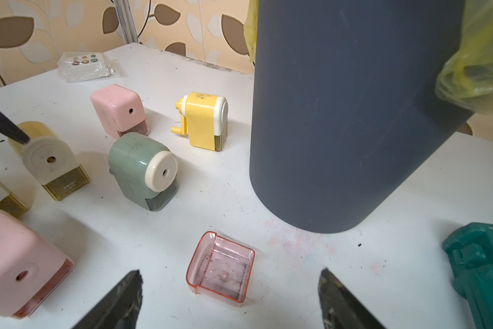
Input: In the camera on the hand, the pink sharpener located at (x=117, y=103) is how much up or down from the gripper center line?
Output: 0.031 m up
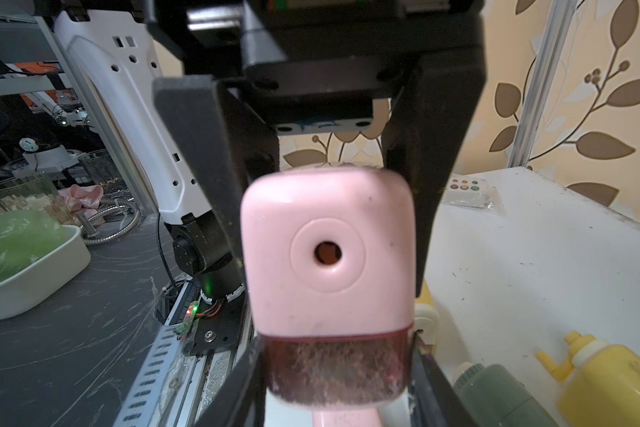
Input: In the camera on the hand, the pink pencil sharpener located at (x=329, y=231) is how much up or down from the gripper center line?
Output: 0.053 m up
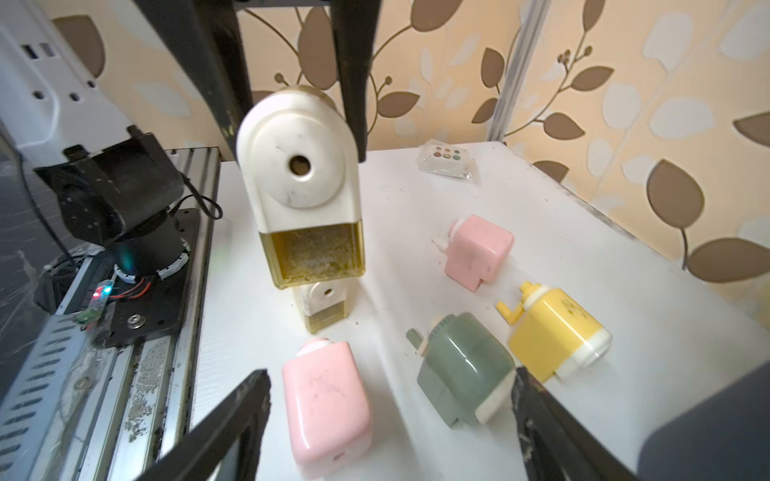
Input: In the camera on the hand, the pink pencil sharpener located at (x=327, y=401) is how much up or down from the gripper center line?
Output: 0.089 m down
